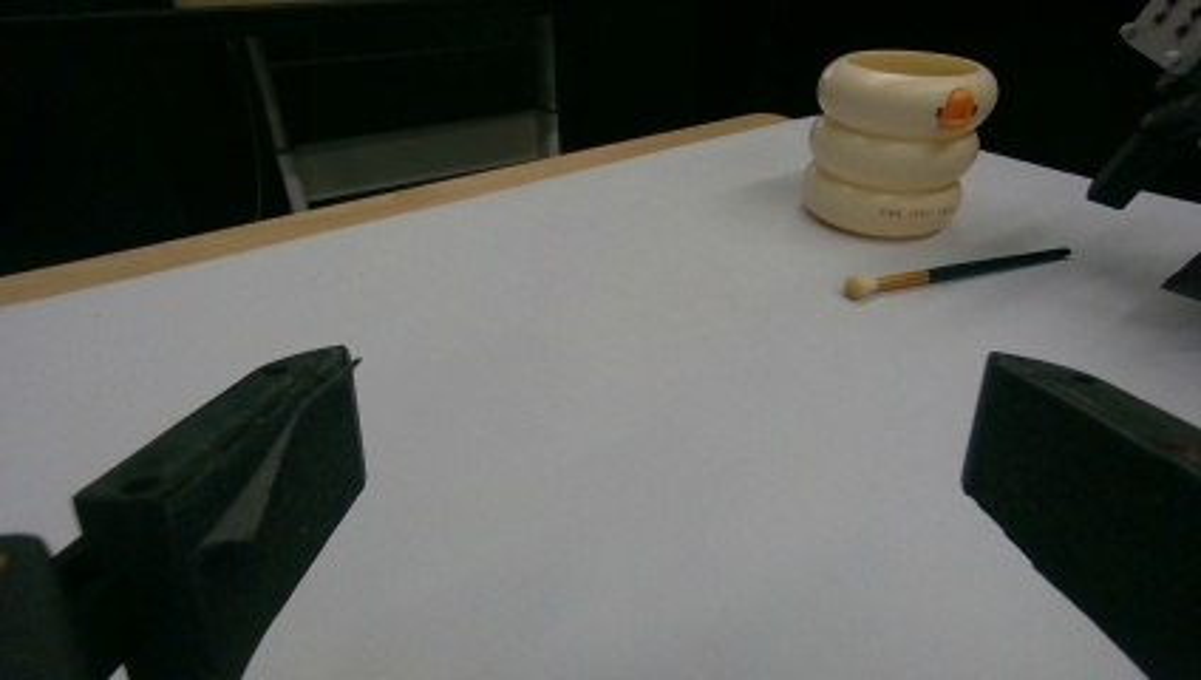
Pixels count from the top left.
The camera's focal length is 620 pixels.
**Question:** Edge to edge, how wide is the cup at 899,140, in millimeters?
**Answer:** 98 millimeters

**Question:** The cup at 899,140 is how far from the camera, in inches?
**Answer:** 14.3 inches

